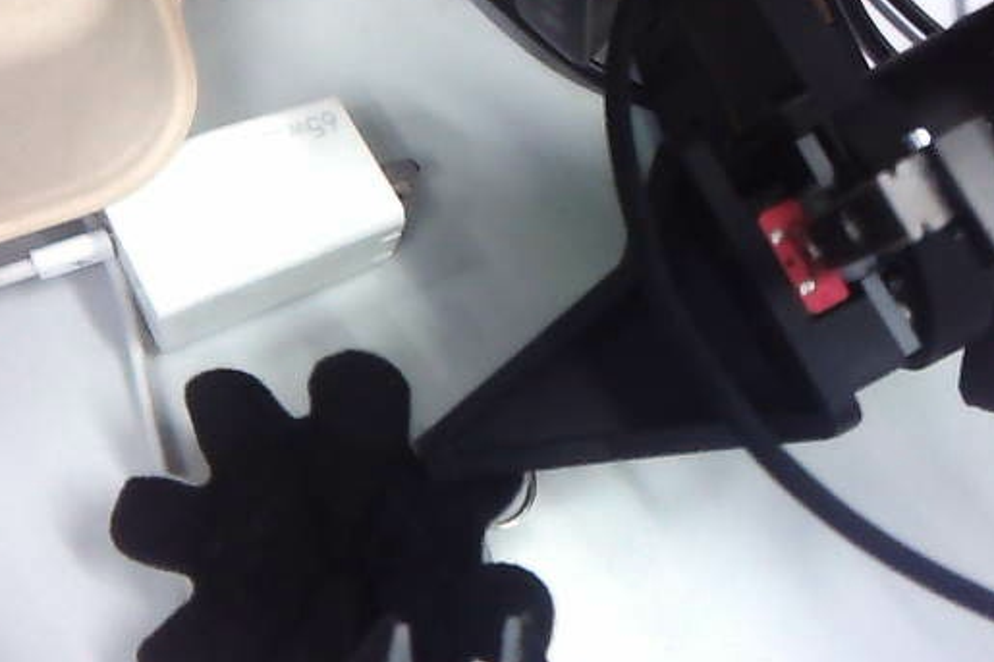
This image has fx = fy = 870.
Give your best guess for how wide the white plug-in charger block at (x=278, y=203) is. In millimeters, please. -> Around 47 millimetres
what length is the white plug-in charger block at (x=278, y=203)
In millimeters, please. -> Around 67 millimetres
